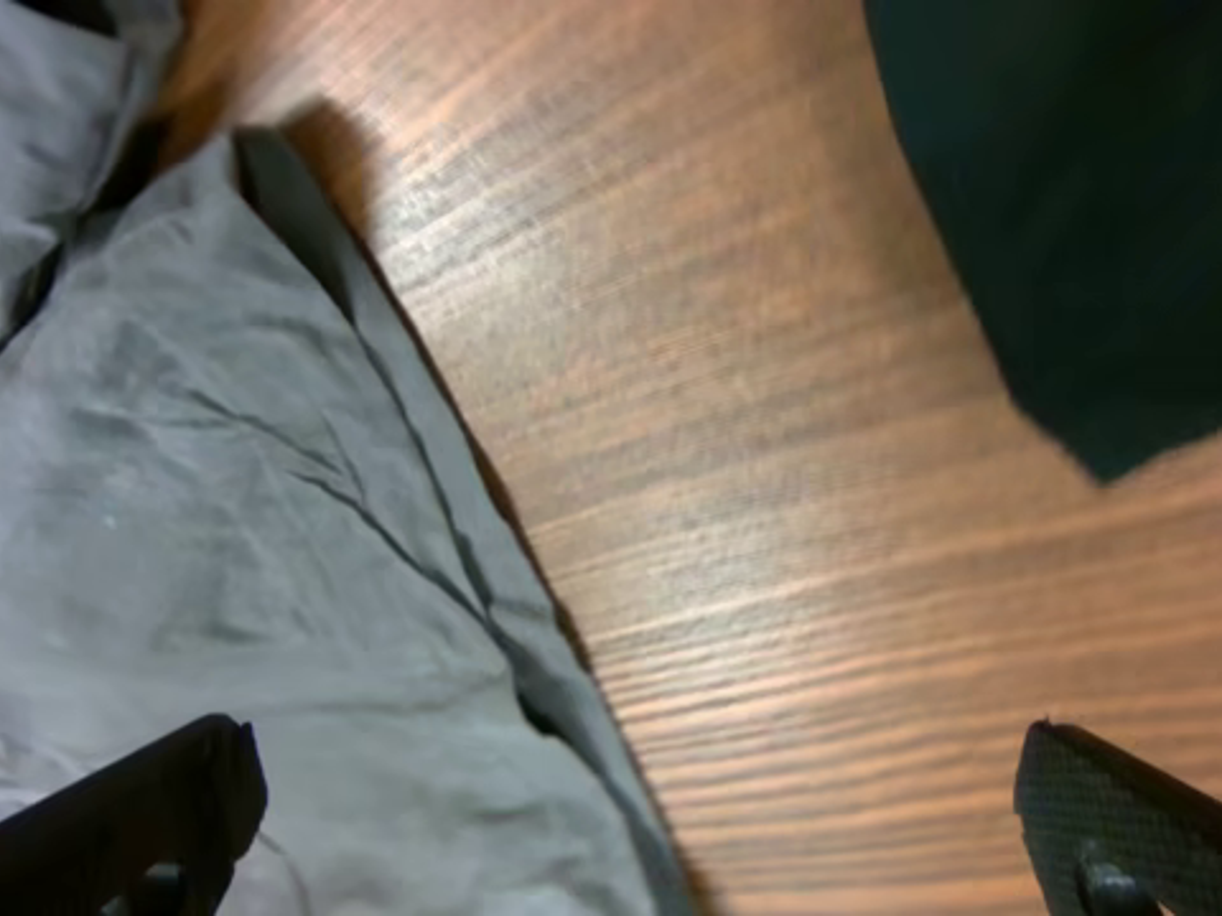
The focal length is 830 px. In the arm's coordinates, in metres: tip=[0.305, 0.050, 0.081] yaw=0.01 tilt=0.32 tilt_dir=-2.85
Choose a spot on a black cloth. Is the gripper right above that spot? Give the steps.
Black cloth: at (1067, 143)
Where the gripper would land: (778, 411)
Error right in the image ~ 0.042 m
Error up in the image ~ 0.057 m
Image right, in the arm's axes = (cos(yaw), sin(yaw)) = (cos(0.01), sin(0.01)) = (1.000, 0.010)
Image up, in the arm's axes = (-sin(yaw), cos(yaw)) = (-0.010, 1.000)
Move = error right * image right + error up * image up = 0.042 * (1.000, 0.010) + 0.057 * (-0.010, 1.000) = (0.041, 0.057) m
New position = tip + move = (0.305, 0.050) + (0.041, 0.057) = (0.346, 0.107) m
Length of the move = sqrt(0.041**2 + 0.057**2) = 0.070 m
Lined up (within 0.02 m)? 0.070 >= 0.02, so no
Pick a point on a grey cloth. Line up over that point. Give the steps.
Grey cloth: at (169, 525)
Where the gripper would land: (778, 411)
Error right in the image ~ -0.190 m
Error up in the image ~ -0.072 m
Image right, in the arm's axes = (cos(yaw), sin(yaw)) = (cos(0.01), sin(0.01)) = (1.000, 0.010)
Image up, in the arm's axes = (-sin(yaw), cos(yaw)) = (-0.010, 1.000)
Move = error right * image right + error up * image up = -0.190 * (1.000, 0.010) + (-0.072) * (-0.010, 1.000) = (-0.189, -0.074) m
New position = tip + move = (0.305, 0.050) + (-0.189, -0.074) = (0.116, -0.024) m
Length of the move = sqrt((-0.189)**2 + (-0.074)**2) = 0.203 m
Lined up before the move (within 0.02 m)? 0.203 >= 0.02, so no
